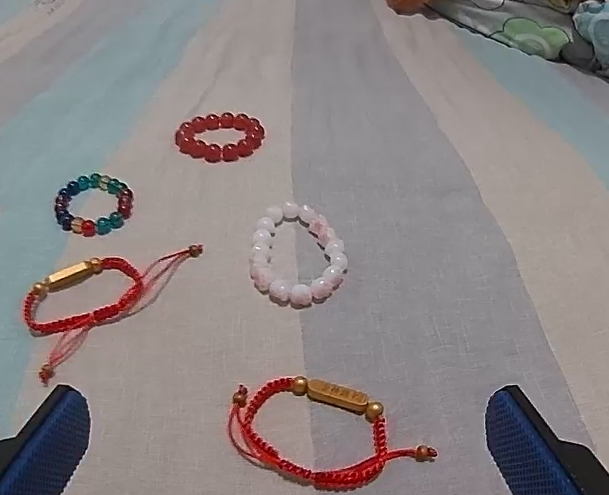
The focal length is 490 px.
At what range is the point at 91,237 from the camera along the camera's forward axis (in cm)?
30.0

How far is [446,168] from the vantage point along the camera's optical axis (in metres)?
0.397

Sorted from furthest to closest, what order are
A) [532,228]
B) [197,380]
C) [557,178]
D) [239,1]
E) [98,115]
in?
[239,1]
[98,115]
[557,178]
[532,228]
[197,380]

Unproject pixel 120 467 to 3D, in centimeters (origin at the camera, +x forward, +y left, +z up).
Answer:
(19.2, 8.1, -9.8)

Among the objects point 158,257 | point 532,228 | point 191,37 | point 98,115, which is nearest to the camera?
point 158,257

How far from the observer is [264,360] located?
9.57 inches

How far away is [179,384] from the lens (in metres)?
0.227

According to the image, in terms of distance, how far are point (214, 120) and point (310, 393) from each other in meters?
0.282

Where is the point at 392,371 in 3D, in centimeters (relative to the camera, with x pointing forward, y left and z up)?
(24.2, -4.5, -6.3)

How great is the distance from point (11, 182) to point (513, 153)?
448 mm

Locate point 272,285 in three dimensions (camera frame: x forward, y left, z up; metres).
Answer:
(0.272, 0.018, -0.021)

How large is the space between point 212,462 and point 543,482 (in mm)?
156

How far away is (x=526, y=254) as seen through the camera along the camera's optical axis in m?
0.319

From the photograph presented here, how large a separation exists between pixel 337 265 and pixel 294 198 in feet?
0.263

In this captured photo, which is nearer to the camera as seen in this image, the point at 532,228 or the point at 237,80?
the point at 532,228

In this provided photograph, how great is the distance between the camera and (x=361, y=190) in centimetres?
36.1

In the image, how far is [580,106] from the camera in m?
0.571

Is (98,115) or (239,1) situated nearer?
(98,115)

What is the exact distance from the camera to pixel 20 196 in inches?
13.07

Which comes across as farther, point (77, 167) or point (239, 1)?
point (239, 1)

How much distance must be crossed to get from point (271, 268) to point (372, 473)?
0.445 ft

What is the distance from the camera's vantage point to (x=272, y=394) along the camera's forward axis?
0.749 feet

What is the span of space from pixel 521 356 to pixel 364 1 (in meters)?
0.820
